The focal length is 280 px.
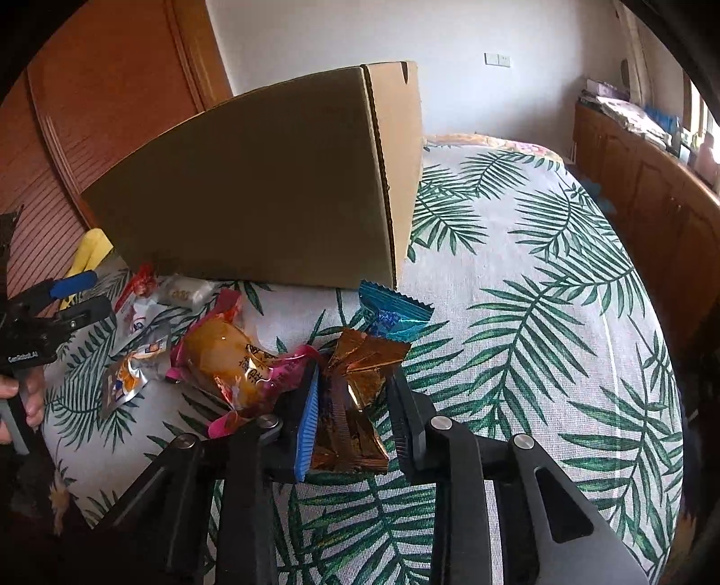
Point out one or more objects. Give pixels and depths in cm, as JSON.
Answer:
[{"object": "gold foil packet", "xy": [355, 405], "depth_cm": 10.1}, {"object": "bed", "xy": [540, 315], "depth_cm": 13.5}, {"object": "blue wrapper", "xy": [391, 315], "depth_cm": 12.6}, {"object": "pink-edged bag", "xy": [234, 365], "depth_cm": 11.5}]

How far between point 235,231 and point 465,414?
0.526 feet

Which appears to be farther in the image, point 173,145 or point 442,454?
point 173,145

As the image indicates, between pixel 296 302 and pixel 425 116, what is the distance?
6.543 ft

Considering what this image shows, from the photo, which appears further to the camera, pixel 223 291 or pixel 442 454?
pixel 223 291

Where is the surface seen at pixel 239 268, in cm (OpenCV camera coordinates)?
(-8.1, -2.2, 18.6)

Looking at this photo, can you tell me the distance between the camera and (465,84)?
132.2cm

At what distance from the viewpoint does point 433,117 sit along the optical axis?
5.207ft

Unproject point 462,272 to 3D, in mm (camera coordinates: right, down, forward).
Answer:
(71, -17, 168)

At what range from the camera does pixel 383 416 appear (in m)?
0.12

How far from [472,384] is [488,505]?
59 millimetres

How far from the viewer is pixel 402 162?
0.481 ft

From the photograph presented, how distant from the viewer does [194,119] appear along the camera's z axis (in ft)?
0.31

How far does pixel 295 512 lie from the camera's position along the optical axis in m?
0.09

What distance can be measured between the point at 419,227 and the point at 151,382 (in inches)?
9.12

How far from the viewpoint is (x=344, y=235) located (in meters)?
0.14

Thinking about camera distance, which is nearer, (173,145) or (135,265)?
(173,145)

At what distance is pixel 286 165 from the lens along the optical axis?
11.2cm
